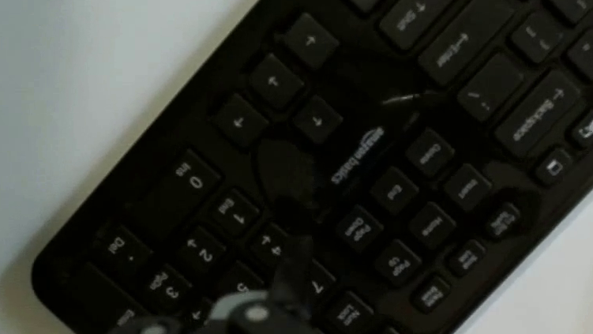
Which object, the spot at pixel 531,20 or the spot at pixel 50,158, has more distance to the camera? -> The spot at pixel 50,158.
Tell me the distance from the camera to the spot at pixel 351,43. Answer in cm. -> 20.9 cm.
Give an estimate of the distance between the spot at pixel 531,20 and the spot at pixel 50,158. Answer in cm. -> 18.7 cm.
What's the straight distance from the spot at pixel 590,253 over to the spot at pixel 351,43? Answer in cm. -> 13.3 cm.
